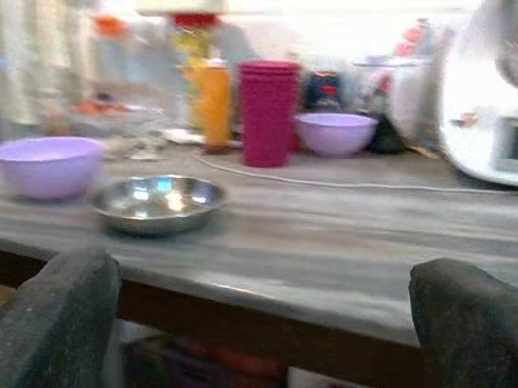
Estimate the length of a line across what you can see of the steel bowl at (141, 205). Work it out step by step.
True span ≈ 13.0 cm
Endpoints: (93, 205), (223, 205)
Span in pixels = 223 − 93 = 130 px
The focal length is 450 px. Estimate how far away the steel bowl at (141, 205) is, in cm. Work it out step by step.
Distance from the camera = focal length × true span / span in pixels = 450 × 13.0 / 130 = 45.0 cm
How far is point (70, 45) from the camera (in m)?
0.957
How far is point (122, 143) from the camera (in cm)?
74.2
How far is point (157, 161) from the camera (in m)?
0.681
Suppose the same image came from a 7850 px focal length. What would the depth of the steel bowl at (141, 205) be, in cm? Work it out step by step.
Distance from the camera = focal length × true span / span in pixels = 7850 × 13.0 / 130 = 785.0 cm
